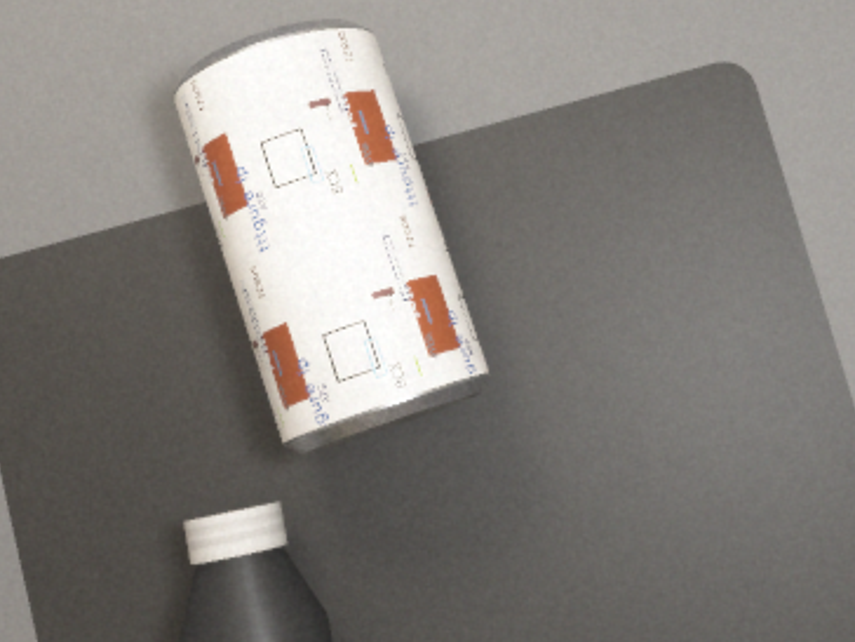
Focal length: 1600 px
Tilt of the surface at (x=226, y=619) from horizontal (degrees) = 25°
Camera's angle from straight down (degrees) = 5°
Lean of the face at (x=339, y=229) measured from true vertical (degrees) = 80°
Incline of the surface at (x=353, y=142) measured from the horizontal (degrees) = 32°
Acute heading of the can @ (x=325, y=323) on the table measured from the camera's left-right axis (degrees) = 71°
